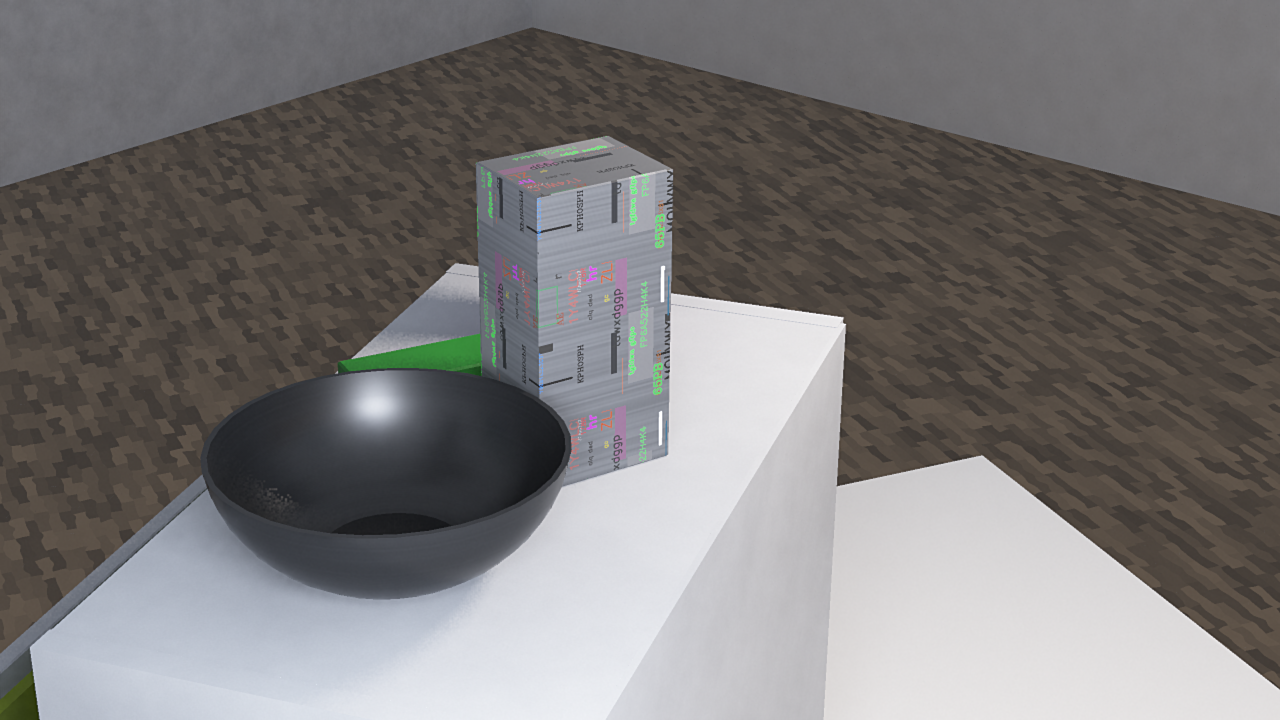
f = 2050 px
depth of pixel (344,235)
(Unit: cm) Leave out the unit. 435.6
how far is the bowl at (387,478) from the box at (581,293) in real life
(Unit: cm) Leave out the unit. 14.0
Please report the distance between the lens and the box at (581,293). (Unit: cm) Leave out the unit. 103.7
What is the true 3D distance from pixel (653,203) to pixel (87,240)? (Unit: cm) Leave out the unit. 348.3
